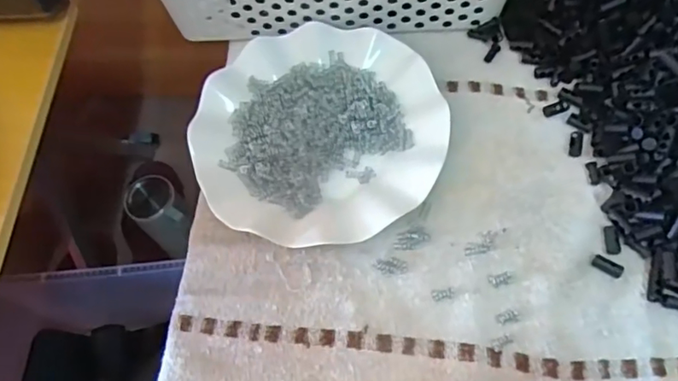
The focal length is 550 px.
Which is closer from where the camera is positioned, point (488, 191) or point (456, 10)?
point (488, 191)

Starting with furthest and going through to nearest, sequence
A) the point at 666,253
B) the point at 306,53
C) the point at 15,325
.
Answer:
the point at 15,325 → the point at 306,53 → the point at 666,253

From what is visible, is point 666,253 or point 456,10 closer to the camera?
point 666,253

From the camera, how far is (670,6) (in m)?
0.388

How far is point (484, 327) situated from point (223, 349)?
0.167 m

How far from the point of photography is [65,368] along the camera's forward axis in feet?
1.964

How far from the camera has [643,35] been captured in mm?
398

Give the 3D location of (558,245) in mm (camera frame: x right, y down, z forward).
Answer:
(148, 37, 370)

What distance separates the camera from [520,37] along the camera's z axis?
0.435 meters

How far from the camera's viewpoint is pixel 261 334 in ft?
1.165

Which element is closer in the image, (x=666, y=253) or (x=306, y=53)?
(x=666, y=253)

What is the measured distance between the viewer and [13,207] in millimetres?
379

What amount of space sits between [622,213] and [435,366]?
16.2 cm

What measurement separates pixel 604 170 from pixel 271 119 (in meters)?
0.241

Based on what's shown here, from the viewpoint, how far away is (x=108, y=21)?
2.936 feet

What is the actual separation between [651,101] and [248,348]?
12.45 inches

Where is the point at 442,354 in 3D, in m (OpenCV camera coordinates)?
(0.065, 0.102, 0.342)

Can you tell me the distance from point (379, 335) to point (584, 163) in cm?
19.2

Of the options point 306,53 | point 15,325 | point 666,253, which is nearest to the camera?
point 666,253

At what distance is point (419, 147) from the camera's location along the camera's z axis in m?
0.395

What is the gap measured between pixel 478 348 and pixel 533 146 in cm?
15.7

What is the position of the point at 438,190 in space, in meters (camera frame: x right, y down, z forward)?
(0.071, 0.000, 0.391)

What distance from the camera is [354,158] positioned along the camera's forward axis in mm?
403
